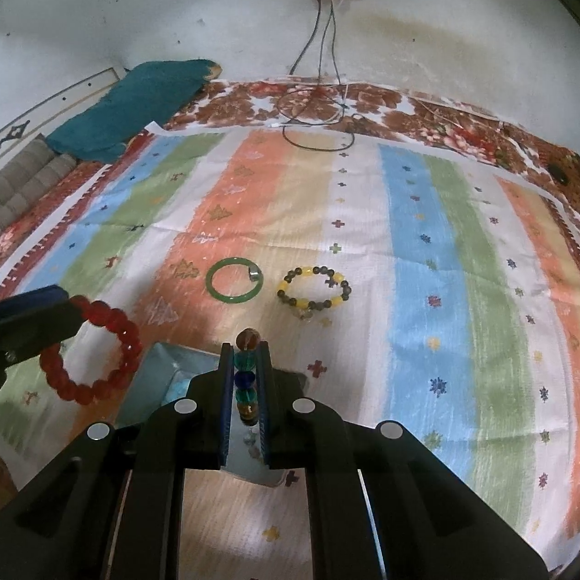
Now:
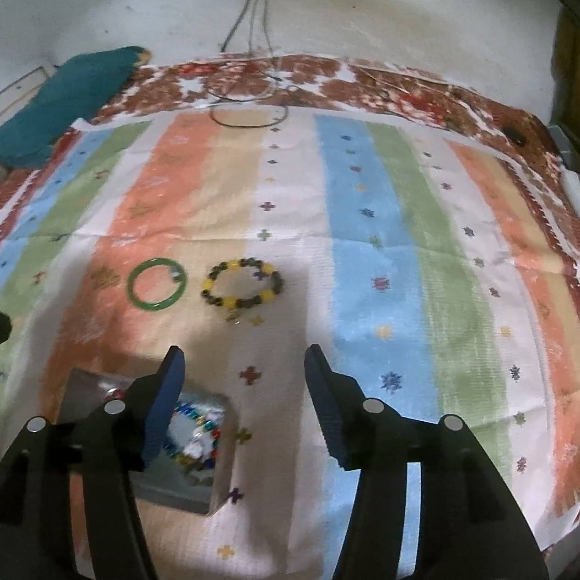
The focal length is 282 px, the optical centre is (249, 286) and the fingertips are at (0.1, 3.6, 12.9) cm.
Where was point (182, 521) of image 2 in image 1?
[234, 501]
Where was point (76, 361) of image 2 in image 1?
[150, 340]
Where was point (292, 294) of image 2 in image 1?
[358, 303]
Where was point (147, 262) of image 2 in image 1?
[226, 260]
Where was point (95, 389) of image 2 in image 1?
[169, 367]
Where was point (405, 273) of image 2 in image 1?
[455, 294]
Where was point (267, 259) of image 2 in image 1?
[337, 269]
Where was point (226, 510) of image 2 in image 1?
[279, 491]
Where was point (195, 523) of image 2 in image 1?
[247, 503]
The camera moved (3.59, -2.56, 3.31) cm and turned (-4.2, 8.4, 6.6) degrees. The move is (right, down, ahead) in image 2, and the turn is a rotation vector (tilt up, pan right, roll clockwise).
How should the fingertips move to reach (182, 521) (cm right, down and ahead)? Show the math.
Same point in image 1: (234, 501)
Lens distortion: too large to triangulate
Depth ≈ 17.4 cm
Right of the camera ≈ -5.7 cm
Down from the camera ≈ 20.3 cm
From the fingertips = (right, down, depth) − fingertips = (-5.7, 20.3, 17.4) − (0.1, 3.6, 12.9) = (-5.8, 16.7, 4.5) cm
Between the fingers? no
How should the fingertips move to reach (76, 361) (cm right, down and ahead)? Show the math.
Same point in image 1: (150, 340)
Lens distortion: too large to triangulate
Depth ≈ 26.1 cm
Right of the camera ≈ -19.0 cm
Down from the camera ≈ 8.3 cm
From the fingertips = (right, down, depth) − fingertips = (-19.0, 8.3, 26.1) − (0.1, 3.6, 12.9) = (-19.1, 4.7, 13.2) cm
Between the fingers? no
